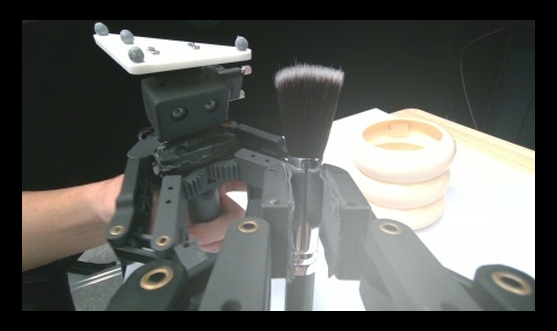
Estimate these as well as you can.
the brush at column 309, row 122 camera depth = 8 centimeters
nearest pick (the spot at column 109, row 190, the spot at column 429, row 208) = the spot at column 109, row 190
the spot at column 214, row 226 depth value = 20 centimeters
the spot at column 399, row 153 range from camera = 24 centimeters
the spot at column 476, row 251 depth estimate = 25 centimeters
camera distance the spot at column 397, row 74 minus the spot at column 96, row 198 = 87 centimeters
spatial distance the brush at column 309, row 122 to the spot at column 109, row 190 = 21 centimeters
